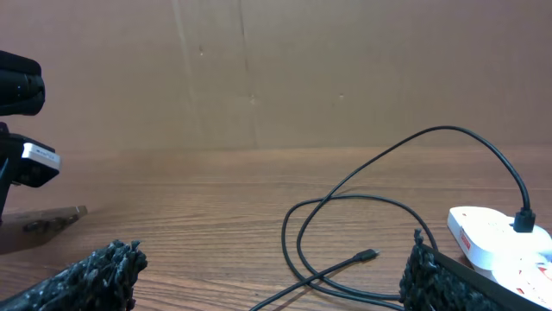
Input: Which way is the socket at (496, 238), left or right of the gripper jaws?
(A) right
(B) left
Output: (A)
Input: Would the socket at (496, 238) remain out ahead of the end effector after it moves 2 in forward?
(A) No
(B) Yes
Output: (B)
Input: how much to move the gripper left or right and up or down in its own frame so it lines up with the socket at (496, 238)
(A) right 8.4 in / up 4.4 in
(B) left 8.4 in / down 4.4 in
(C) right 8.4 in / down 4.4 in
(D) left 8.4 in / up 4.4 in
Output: (C)
